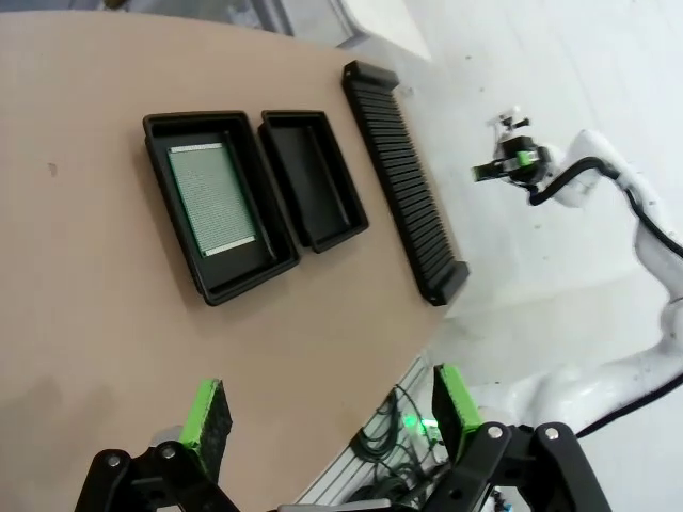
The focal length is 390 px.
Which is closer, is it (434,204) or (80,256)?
(80,256)

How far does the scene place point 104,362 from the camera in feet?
0.858

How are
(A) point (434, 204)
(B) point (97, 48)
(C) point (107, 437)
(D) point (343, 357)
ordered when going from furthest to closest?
(A) point (434, 204)
(D) point (343, 357)
(B) point (97, 48)
(C) point (107, 437)

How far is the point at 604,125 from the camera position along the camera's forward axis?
4.271 ft

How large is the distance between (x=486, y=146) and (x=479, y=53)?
443 mm

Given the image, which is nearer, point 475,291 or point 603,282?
point 603,282

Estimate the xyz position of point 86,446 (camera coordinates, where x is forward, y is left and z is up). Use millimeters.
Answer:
(229, 195, -144)

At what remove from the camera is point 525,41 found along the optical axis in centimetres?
138.1

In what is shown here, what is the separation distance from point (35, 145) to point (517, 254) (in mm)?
1820

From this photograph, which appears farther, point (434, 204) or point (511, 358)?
point (511, 358)

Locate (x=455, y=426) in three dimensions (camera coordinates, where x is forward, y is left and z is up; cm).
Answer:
(10.8, -3.6, -5.1)

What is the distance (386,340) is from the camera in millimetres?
578

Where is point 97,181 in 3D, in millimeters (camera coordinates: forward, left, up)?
(287, 212, 69)

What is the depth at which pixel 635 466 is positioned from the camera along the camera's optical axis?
1.513m

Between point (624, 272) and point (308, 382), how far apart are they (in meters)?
1.647

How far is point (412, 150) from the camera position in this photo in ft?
2.574

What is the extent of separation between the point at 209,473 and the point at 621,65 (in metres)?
1.876

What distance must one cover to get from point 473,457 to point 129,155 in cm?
35.9

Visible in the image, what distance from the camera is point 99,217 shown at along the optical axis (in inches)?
11.20

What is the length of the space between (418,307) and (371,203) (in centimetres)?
20.6

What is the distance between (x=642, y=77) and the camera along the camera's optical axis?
1.140 m

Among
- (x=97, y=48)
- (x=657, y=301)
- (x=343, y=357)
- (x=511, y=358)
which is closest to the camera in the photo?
(x=97, y=48)

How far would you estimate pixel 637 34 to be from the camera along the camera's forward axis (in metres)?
1.087
